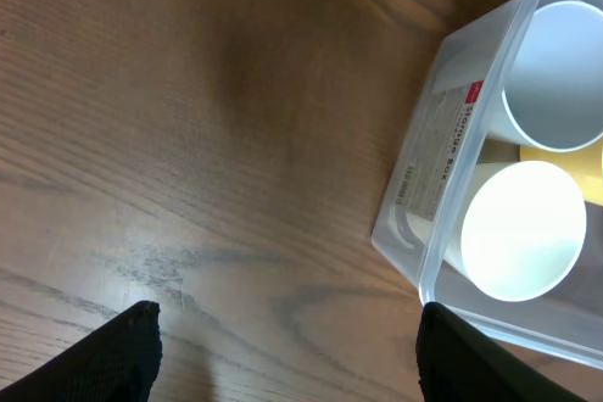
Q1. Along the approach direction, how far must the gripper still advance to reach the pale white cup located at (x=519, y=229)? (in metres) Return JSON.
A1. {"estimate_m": 0.112}

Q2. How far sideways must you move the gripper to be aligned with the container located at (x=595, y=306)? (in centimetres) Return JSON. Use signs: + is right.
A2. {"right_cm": 26.7}

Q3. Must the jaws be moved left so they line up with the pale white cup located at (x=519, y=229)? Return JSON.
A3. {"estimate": false}

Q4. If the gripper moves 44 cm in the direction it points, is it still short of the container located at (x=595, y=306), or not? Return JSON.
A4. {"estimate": false}

